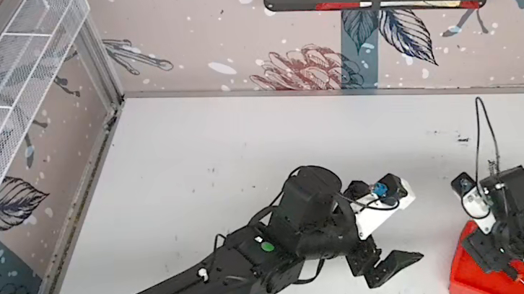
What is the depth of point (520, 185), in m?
0.689
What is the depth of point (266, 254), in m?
0.609
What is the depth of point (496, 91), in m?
1.281
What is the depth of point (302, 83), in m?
1.261
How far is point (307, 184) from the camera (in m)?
0.626
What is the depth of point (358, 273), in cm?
71.1
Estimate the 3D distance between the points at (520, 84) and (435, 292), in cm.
60.3
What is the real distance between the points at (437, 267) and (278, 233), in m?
0.402
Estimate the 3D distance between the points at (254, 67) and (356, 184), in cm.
56.4
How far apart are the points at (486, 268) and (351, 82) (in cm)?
58.9
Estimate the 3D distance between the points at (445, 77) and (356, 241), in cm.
66.7
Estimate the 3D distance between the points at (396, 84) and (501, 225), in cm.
56.7
